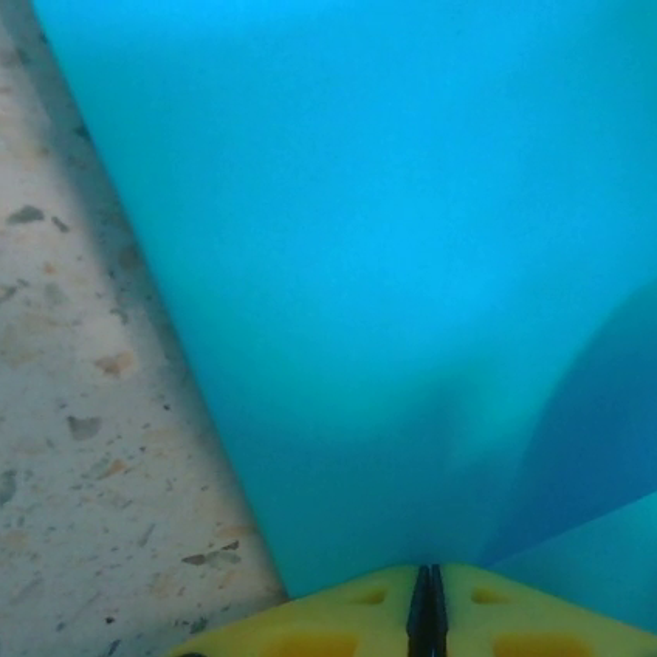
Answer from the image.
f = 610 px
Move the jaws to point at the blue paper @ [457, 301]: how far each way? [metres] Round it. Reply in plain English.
Translate 0.00 m right and 0.04 m up.
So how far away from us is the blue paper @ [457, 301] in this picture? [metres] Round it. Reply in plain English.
Depth: 0.08 m.
